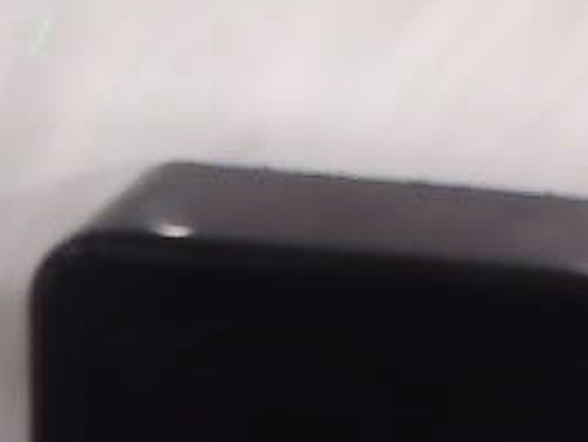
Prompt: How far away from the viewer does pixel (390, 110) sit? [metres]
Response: Looks like 0.102 metres.

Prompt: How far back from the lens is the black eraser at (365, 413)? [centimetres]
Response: 9.6 centimetres, roughly.

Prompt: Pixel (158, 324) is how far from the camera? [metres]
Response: 0.096 metres from the camera.

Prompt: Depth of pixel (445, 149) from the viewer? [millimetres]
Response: It's roughly 103 millimetres from the lens.

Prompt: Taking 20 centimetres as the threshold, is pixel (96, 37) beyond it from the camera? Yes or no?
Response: No

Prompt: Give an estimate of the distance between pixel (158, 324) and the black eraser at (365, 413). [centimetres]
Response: Just about 2.0 centimetres.

